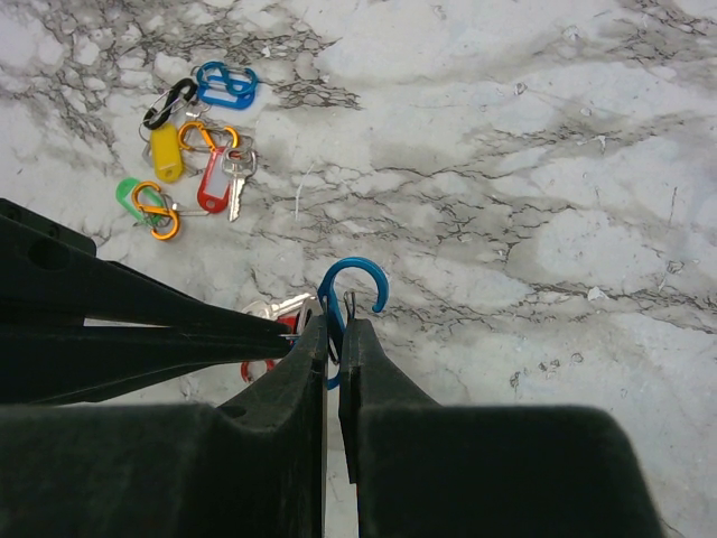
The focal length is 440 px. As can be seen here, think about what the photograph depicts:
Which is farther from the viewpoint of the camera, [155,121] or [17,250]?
[155,121]

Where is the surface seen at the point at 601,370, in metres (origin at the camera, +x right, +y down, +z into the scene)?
(0.132, 0.054, 0.240)

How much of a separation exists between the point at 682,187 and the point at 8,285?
300 millimetres

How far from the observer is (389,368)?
9.7cm

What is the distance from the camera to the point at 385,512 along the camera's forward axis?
0.098ft

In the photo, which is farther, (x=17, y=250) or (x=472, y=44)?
(x=472, y=44)

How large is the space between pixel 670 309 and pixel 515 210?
0.10 m

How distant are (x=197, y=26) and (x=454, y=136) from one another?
9.00 inches

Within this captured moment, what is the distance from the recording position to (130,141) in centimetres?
34.9

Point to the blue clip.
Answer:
(356, 275)

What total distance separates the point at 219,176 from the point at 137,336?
0.21m

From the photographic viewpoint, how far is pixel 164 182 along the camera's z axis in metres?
0.33

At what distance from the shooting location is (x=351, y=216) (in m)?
0.29

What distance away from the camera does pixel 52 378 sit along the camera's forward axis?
10.7 cm

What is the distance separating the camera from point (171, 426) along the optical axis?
0.03 meters

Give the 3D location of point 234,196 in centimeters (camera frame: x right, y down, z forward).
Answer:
(-8.9, -5.3, 31.3)

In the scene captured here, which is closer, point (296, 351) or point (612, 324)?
point (296, 351)

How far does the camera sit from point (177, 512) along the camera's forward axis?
2.9 centimetres
